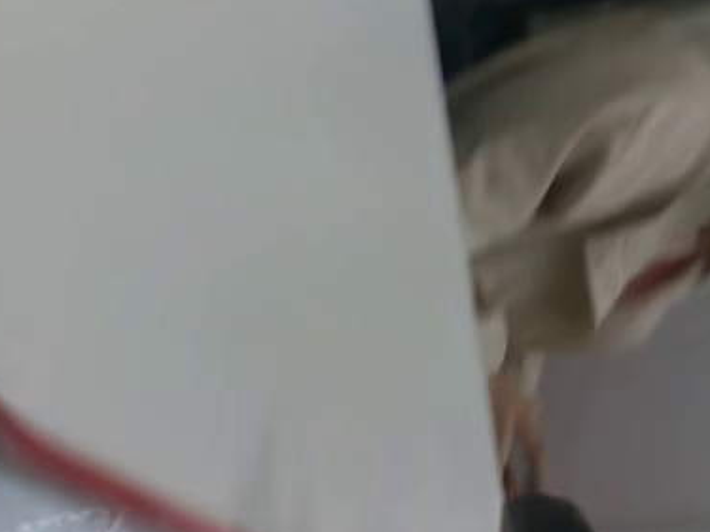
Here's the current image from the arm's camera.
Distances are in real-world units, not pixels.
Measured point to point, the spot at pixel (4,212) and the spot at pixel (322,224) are 267 millimetres apart.
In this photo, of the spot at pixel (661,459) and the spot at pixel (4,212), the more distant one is the spot at pixel (661,459).
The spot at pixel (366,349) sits 633 millimetres from the camera.
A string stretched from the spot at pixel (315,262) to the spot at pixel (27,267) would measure 241 millimetres.
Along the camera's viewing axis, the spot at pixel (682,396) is 2040 millimetres out.
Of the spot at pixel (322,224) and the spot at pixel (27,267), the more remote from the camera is the spot at pixel (322,224).
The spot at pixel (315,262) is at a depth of 575 millimetres.
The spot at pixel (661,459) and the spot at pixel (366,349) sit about 1547 millimetres from each other.
